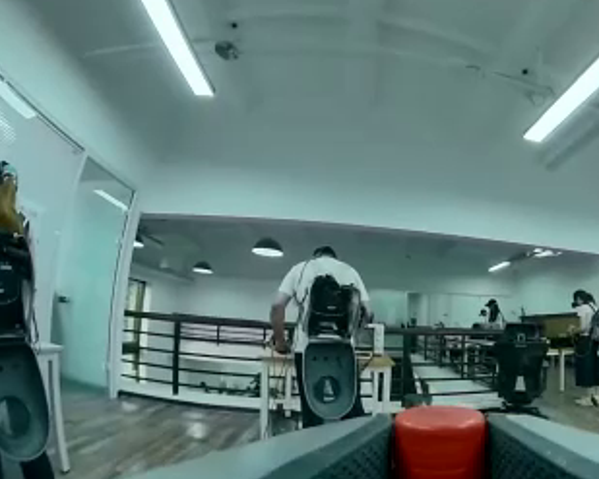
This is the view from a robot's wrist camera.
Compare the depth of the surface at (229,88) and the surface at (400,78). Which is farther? The surface at (229,88).
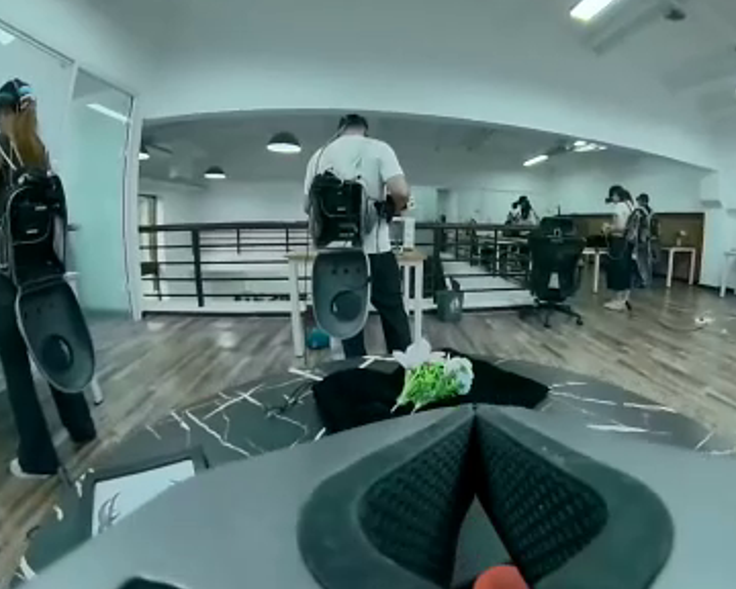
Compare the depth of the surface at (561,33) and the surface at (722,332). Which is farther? The surface at (561,33).
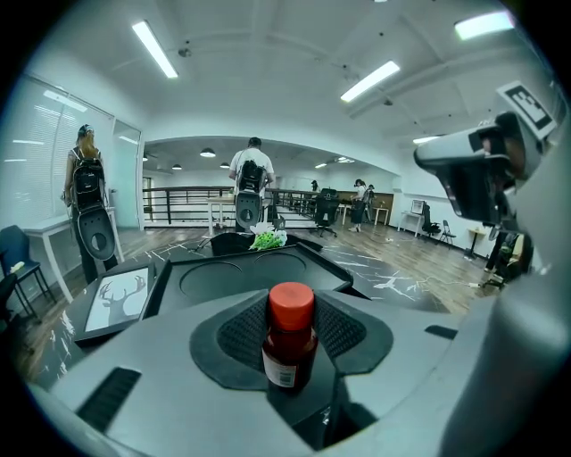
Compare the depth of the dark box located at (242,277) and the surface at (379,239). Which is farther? The surface at (379,239).
